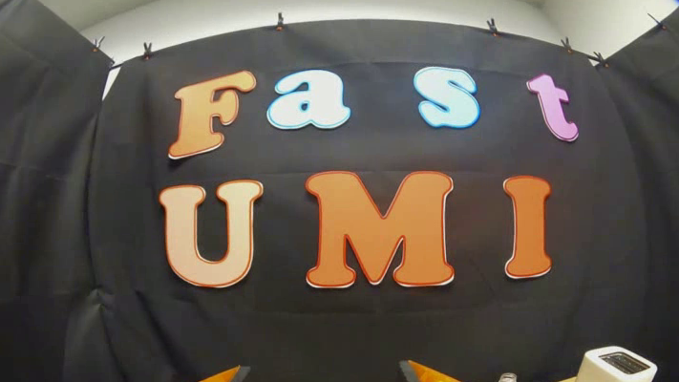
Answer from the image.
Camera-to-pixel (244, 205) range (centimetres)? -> 73.3 cm
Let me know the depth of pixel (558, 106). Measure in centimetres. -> 72.8 cm
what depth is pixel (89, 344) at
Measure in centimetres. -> 52.3 cm
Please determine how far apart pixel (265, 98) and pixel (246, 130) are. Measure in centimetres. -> 11.6 cm
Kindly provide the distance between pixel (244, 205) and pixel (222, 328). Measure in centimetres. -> 38.0 cm
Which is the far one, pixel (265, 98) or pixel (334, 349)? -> pixel (265, 98)
